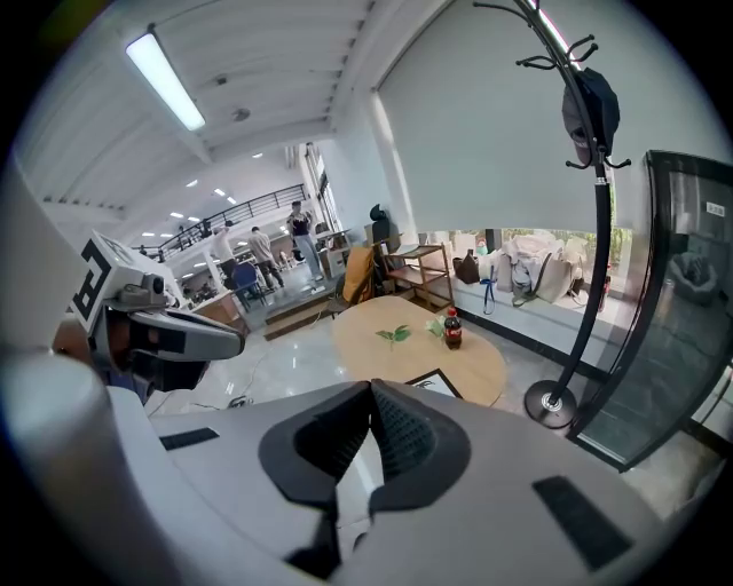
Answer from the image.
<question>If I'm looking through this camera, how far away is pixel x=221, y=321 in metres? Number only.</question>
<answer>2.1</answer>
<question>Please report the distance between the lens and pixel x=525, y=349. In metres, please. Number only.</question>
<answer>1.0</answer>
<question>What distance separates pixel x=301, y=371 from the camera in metres? Number only.</question>
<answer>1.5</answer>
